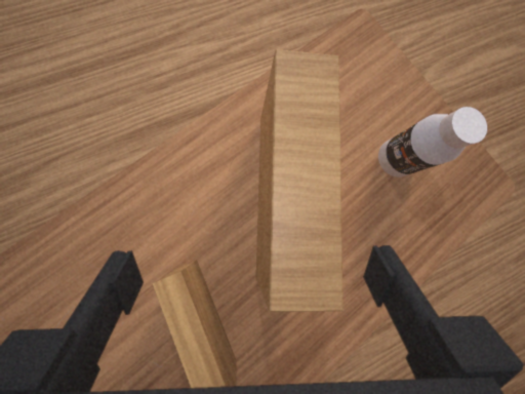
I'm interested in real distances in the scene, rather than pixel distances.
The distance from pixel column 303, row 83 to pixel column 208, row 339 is 19.0 centimeters.
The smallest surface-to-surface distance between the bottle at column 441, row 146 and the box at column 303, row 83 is 9.1 centimeters.
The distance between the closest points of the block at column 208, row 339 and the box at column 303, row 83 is 4.7 centimeters.
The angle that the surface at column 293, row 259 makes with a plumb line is 90 deg.
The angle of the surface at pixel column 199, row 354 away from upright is 90 deg.
